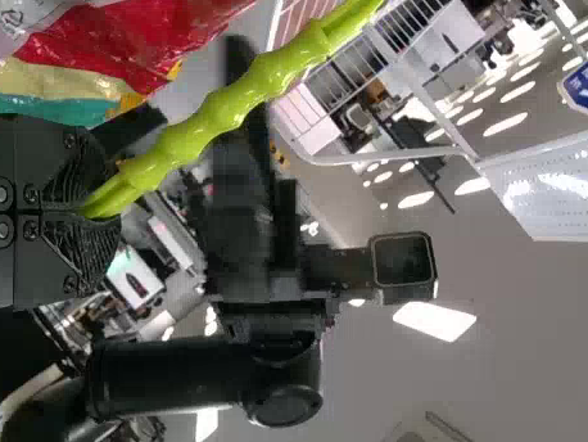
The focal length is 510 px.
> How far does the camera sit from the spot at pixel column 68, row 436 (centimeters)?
48
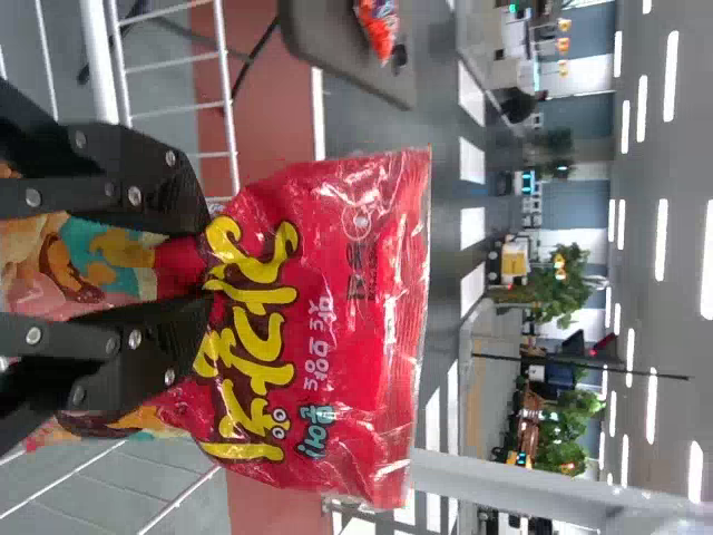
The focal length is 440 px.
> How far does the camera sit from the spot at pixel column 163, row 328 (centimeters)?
14
